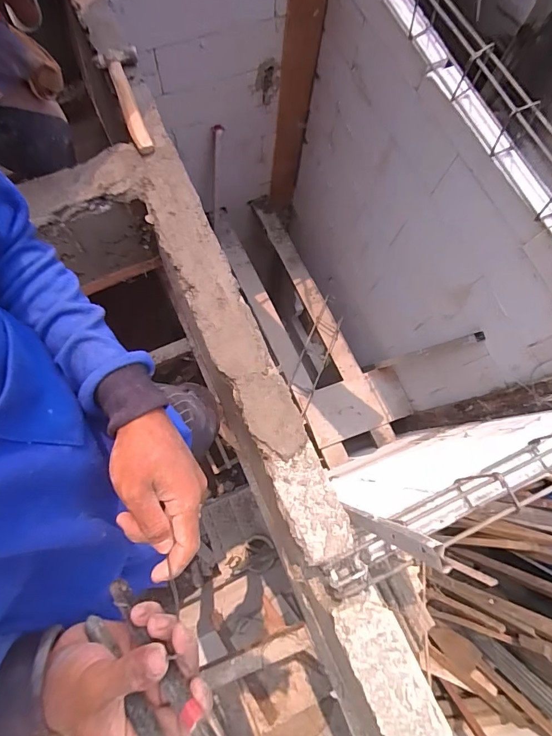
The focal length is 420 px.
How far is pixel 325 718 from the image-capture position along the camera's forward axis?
2333 millimetres

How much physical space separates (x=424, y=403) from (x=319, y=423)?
1.748ft

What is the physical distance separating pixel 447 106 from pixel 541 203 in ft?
1.296

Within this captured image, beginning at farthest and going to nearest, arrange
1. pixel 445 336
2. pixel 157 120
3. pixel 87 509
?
pixel 445 336
pixel 157 120
pixel 87 509

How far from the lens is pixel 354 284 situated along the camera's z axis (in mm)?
2215

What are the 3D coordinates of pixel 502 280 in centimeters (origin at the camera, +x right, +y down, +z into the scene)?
(68.9, -27.2, 131.4)

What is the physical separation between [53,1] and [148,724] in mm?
1575

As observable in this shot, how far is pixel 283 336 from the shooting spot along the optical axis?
7.580 ft

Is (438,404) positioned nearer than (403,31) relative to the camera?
No

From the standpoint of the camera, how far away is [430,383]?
77.94 inches

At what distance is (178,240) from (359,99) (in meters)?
1.114

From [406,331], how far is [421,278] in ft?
0.983

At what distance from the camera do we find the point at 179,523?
331 millimetres

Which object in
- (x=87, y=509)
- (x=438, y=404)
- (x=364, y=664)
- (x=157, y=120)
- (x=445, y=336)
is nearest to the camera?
(x=87, y=509)

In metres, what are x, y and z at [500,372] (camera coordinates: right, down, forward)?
(0.765, 0.010, 1.495)

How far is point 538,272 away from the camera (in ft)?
3.823

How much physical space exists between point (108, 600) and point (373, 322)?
192.3 centimetres

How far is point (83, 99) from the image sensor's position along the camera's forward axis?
1412mm

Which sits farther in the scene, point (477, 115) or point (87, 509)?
point (477, 115)

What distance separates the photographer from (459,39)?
3.660 ft

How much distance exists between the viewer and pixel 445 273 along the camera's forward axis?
1546 millimetres

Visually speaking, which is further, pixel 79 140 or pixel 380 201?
pixel 380 201

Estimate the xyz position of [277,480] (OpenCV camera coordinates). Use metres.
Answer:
(0.000, 0.205, 0.789)
